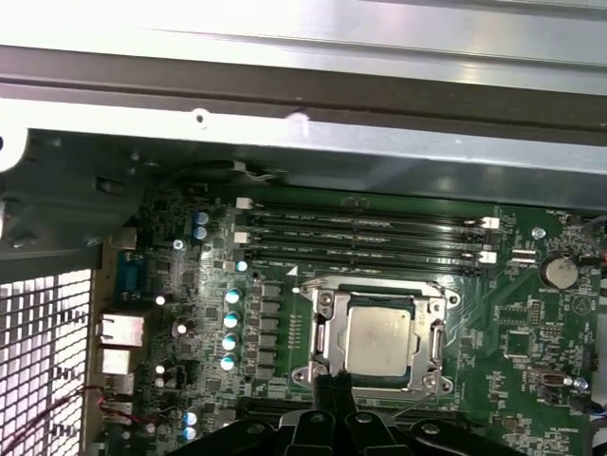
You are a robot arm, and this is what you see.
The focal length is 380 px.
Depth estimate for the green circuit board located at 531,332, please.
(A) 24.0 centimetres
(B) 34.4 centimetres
(A) 24.0 centimetres
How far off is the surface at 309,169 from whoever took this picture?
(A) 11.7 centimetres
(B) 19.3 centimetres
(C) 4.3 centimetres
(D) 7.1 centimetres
(B) 19.3 centimetres
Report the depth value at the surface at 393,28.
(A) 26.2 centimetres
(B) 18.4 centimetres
(A) 26.2 centimetres
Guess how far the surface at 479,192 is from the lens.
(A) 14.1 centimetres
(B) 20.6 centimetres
(B) 20.6 centimetres
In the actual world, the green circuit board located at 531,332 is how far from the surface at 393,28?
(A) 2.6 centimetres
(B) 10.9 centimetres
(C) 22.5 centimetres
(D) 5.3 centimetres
(C) 22.5 centimetres
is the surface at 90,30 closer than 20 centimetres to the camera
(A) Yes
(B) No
(B) No
